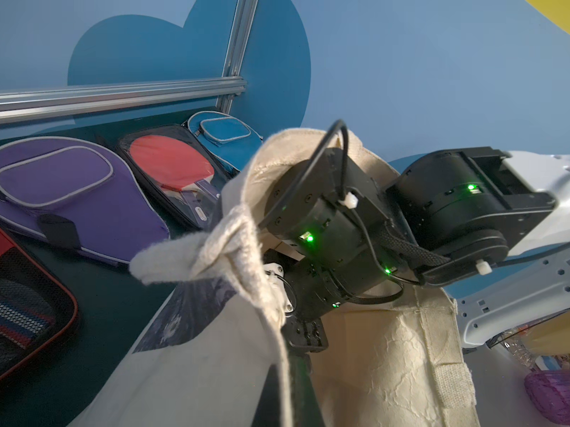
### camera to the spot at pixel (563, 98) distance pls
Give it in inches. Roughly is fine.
17 inches

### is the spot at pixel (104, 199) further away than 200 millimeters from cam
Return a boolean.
true

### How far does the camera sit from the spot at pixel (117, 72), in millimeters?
490 millimeters

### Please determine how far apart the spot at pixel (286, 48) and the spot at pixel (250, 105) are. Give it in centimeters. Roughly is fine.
18 centimeters

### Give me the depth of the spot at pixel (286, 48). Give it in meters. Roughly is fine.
0.63 meters

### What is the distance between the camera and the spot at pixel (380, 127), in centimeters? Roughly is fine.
59 centimeters

